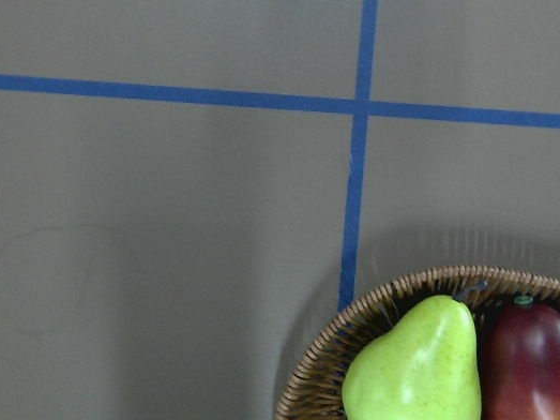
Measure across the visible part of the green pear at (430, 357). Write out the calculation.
Actual span ≈ 6.6 cm
Edges: (356, 357), (475, 357)
Span in the image = 475 − 356 = 119 px
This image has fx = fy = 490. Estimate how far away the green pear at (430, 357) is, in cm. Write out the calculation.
Depth = focal length × actual span / span in the image = 490 × 6.6 / 119 = 27.2 cm
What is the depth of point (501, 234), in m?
0.331
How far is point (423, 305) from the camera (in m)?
0.282
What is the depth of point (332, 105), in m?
0.330
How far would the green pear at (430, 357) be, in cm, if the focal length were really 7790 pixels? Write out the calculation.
Depth = focal length × actual span / span in the image = 7790 × 6.6 / 119 = 432.1 cm
